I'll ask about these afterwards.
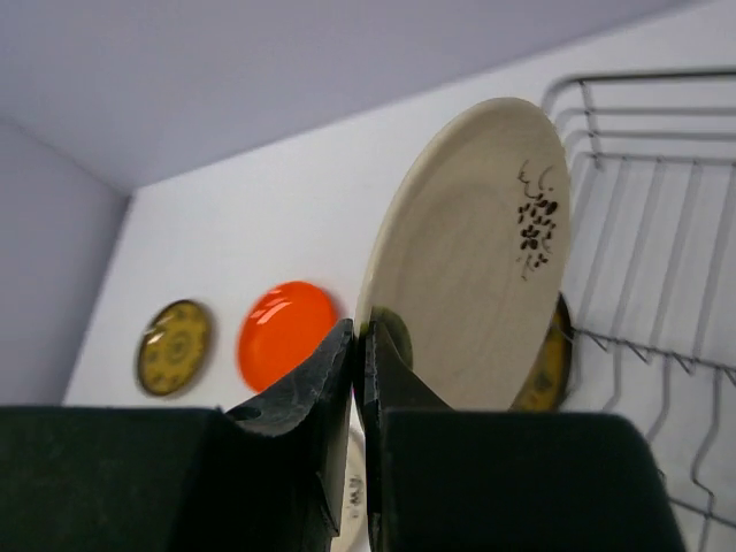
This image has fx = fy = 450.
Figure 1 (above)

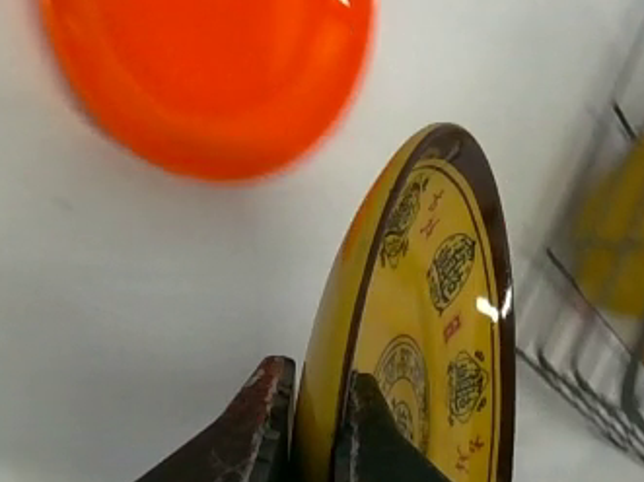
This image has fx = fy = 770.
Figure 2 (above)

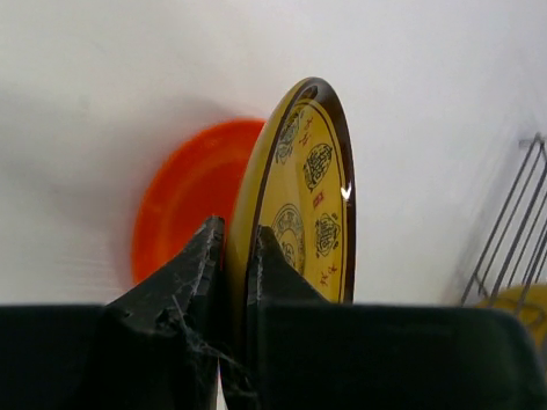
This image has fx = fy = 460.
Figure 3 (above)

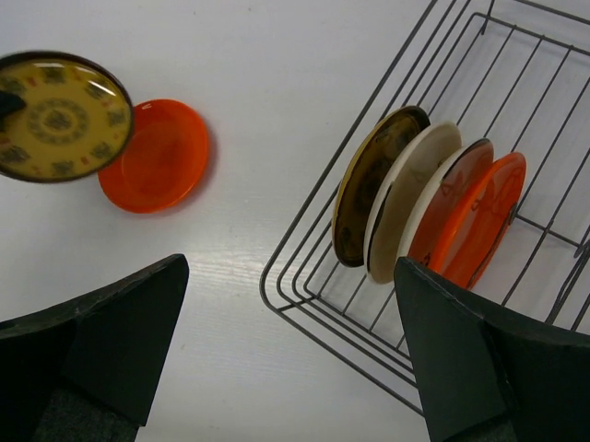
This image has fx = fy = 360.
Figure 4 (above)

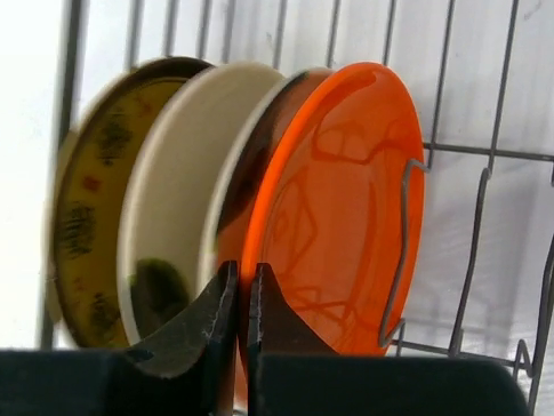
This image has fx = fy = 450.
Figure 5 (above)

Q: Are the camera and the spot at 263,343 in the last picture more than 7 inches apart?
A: no
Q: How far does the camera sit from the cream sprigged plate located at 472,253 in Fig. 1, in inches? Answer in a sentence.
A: The image puts the cream sprigged plate located at 472,253 in Fig. 1 at a depth of 7.1 inches.
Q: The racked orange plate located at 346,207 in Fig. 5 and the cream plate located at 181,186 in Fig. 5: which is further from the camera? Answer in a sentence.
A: Looking at the racked orange plate located at 346,207 in Fig. 5 and the cream plate located at 181,186 in Fig. 5, the one further back is the racked orange plate.
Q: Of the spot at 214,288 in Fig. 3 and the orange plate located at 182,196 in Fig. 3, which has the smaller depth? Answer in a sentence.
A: Between the spot at 214,288 in Fig. 3 and the orange plate located at 182,196 in Fig. 3, the one closer to the camera is the spot at 214,288 in Fig. 3.
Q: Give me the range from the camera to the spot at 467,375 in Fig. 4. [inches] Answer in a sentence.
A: Relative to the camera, the spot at 467,375 in Fig. 4 sits at a depth of 3.3 inches.
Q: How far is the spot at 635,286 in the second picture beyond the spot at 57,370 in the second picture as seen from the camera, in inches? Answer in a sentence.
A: The difference in camera distance, the spot at 635,286 in the second picture minus the spot at 57,370 in the second picture, is 5.9 inches.
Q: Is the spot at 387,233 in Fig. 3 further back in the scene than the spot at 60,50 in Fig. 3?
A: yes
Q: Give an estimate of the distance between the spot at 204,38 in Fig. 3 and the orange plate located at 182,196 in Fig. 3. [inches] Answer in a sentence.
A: Measured point to point, the spot at 204,38 in Fig. 3 and the orange plate located at 182,196 in Fig. 3 are 3.7 inches apart.
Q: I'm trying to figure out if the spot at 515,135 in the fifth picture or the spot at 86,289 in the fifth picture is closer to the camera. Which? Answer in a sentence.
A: Comparing the spot at 515,135 in the fifth picture with the spot at 86,289 in the fifth picture, the nearer to the camera is the spot at 86,289 in the fifth picture.
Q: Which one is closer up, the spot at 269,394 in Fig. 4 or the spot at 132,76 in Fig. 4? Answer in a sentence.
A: From the camera's viewpoint, the closer of the spot at 269,394 in Fig. 4 and the spot at 132,76 in Fig. 4 is the spot at 269,394 in Fig. 4.
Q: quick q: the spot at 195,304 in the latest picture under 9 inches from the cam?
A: yes
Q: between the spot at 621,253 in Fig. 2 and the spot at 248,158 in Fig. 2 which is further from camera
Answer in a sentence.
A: As for the spot at 621,253 in Fig. 2 and the spot at 248,158 in Fig. 2, the farther away is the spot at 621,253 in Fig. 2.
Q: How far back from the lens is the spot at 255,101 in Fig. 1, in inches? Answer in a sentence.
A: The depth at the spot at 255,101 in Fig. 1 is 28.4 inches.
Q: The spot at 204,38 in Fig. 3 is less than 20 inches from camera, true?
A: yes
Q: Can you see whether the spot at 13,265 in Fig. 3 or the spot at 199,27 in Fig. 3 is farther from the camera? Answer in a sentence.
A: Of the spot at 13,265 in Fig. 3 and the spot at 199,27 in Fig. 3, the more distant from the viewpoint is the spot at 199,27 in Fig. 3.
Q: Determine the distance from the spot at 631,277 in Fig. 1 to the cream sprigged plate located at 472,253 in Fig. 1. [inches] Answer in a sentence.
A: The vector from the spot at 631,277 in Fig. 1 to the cream sprigged plate located at 472,253 in Fig. 1 has a length of 12.4 inches.
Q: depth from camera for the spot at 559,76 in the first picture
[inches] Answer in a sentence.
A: Along the camera's viewing axis, the spot at 559,76 in the first picture is 22.0 inches out.
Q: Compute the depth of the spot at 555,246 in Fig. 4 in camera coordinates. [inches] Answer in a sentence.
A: From the look of it, the spot at 555,246 in Fig. 4 is 13.8 inches from the camera.
